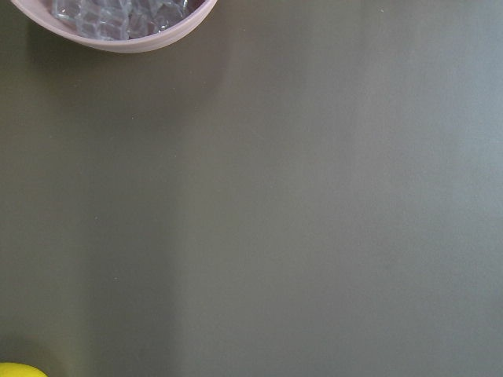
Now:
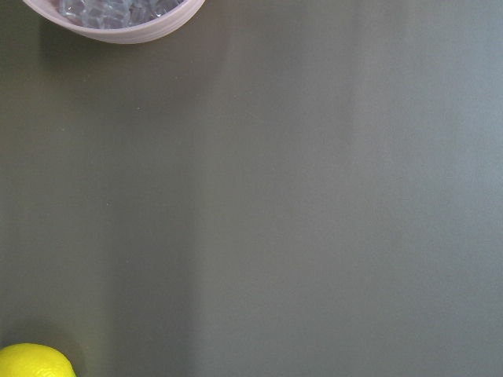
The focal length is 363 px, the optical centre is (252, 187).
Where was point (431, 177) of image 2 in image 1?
[428, 202]
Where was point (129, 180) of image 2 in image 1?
[120, 193]
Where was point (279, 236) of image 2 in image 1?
[274, 257]
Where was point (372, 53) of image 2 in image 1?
[377, 74]
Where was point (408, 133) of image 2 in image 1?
[408, 157]
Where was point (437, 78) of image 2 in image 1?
[439, 103]
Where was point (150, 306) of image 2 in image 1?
[138, 325]
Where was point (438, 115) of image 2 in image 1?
[439, 140]
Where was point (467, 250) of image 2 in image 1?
[459, 276]
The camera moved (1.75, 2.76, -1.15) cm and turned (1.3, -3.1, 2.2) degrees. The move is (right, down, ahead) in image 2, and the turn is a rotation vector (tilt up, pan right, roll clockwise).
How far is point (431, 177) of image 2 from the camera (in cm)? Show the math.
Match in image 1: (428, 202)
Lens distortion: small
With the camera's turn undone = (428, 202) rotated by (-1.3, 3.1, -2.2) degrees = (454, 203)
Parallax in y = 203 − 177 = 26 px
Pixels from centre = 203 − 187 = 16 px
Depth = (focal length × move down − pixels from centre × move ahead) ÷ parallax = (363 × 2.76 − 16 × (-1.15)) ÷ 26 = (1001.88 − (-18.4)) ÷ 26 = 1020.28 ÷ 26 = 39.2 cm
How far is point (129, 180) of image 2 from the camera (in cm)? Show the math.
Match in image 1: (120, 193)
Lens distortion: small
With the camera's turn undone = (120, 193) rotated by (-1.3, 3.1, -2.2) degrees = (142, 206)
Parallax in y = 206 − 180 = 26 px
Pixels from centre = 206 − 187 = 19 px
Depth = (focal length × move down − pixels from centre × move ahead) ÷ parallax = (363 × 2.76 − 19 × (-1.15)) ÷ 26 = (1001.88 − (-21.85)) ÷ 26 = 1023.73 ÷ 26 = 39.4 cm
